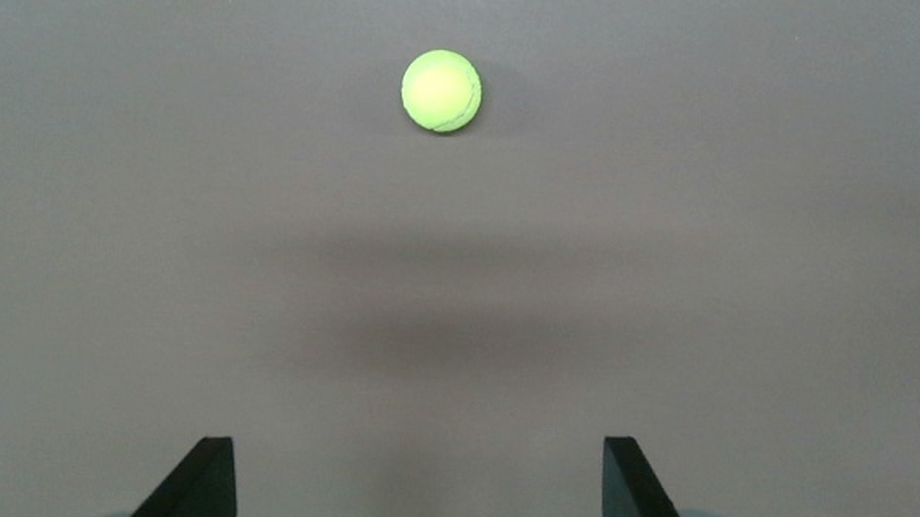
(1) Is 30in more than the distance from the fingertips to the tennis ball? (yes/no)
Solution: yes
